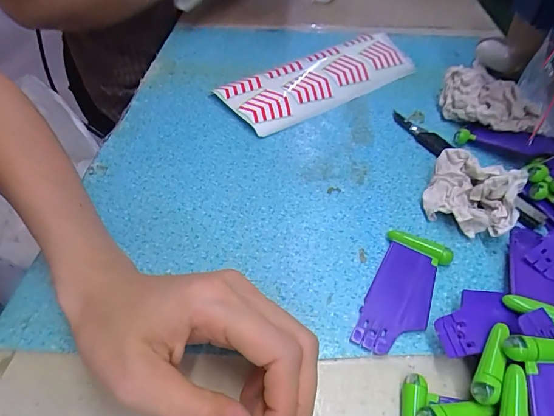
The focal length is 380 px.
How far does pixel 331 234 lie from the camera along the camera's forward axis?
0.278 metres

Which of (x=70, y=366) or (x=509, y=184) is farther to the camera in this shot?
(x=509, y=184)

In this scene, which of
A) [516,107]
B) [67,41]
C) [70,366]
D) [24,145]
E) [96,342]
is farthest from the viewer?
[67,41]

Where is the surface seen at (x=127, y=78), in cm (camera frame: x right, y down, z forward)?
(-22.6, -19.6, 57.5)

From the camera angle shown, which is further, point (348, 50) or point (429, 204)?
point (348, 50)

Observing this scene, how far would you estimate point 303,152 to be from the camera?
338 millimetres

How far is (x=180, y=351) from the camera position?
6.82 inches

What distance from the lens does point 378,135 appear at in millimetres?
355

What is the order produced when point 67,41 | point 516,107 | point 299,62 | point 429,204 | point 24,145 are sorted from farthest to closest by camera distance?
point 67,41, point 299,62, point 516,107, point 429,204, point 24,145

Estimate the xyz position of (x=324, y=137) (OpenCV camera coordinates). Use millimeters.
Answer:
(44, -66, 355)

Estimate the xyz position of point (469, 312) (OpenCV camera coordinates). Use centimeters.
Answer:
(11.1, 6.0, 21.8)

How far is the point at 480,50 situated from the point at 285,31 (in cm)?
23.9

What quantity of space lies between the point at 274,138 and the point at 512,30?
317 millimetres

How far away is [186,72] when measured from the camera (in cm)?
42.4

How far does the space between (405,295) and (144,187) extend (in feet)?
0.703

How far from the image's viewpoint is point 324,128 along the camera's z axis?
363 millimetres

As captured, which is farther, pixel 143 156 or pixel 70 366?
pixel 143 156

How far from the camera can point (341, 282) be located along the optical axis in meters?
0.253

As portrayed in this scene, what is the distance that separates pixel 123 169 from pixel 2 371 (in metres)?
0.168

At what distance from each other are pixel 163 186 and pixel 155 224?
3.9 cm

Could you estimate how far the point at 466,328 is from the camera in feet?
0.692

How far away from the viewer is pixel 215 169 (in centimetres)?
32.3

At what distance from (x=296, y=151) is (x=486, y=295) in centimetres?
18.6
